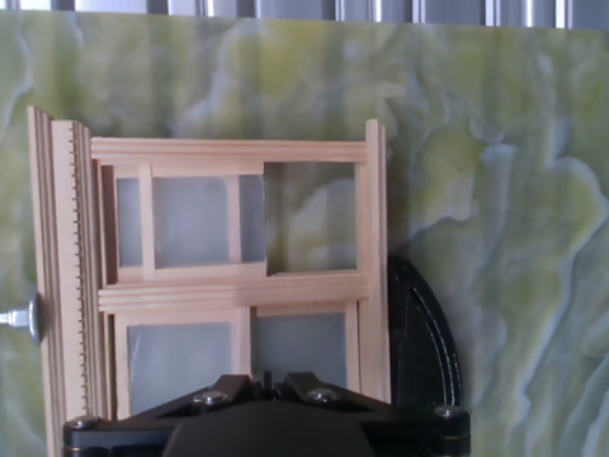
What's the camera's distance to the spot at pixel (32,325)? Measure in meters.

0.221 meters

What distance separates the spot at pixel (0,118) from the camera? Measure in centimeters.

23.9 centimeters

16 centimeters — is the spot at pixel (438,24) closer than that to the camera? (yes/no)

No

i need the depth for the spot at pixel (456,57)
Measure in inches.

11.2 inches

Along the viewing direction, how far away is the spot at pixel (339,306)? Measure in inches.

10.2 inches

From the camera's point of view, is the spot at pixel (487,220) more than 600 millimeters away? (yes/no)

No

